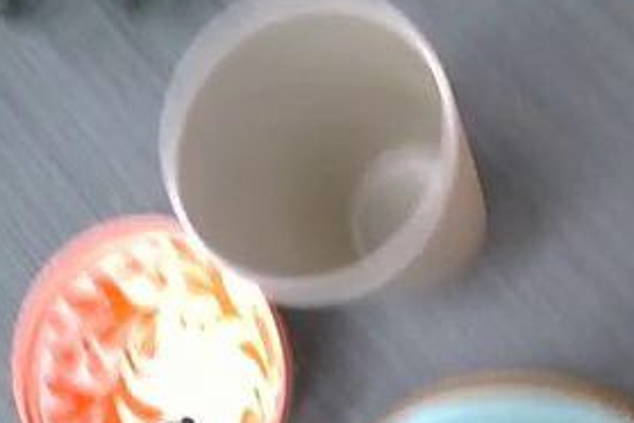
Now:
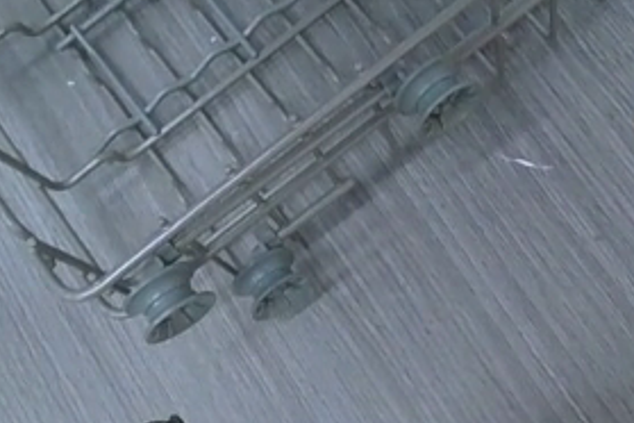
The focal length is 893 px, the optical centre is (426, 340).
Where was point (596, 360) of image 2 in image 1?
[470, 3]
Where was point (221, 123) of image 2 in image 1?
out of view
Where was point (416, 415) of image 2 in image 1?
hidden
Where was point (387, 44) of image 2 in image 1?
out of view
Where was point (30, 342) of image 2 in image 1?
out of view
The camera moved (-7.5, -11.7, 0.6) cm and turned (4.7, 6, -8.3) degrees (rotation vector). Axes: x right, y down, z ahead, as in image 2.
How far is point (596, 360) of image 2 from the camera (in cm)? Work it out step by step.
Same point in image 1: (470, 3)
Lens distortion: small
Without the rotation = (470, 3) rotated by (-4.7, -6, 8.3) degrees = (418, 88)
Shift in y = 88 - 360 = -272 px
Pixels from centre = 88 - 340 = -252 px
Depth = (focal length * move down - pixels from centre * move ahead) / shift = (893 * (-11.7) - (-252) * 0.6) / (-272) = (-10448.1 - (-151.2)) / (-272) = -10296.9 / (-272) = 37.9 cm
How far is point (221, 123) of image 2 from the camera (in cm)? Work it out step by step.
Same point in image 1: out of view, so can't triangulate
Estimated depth ~ 41.3 cm
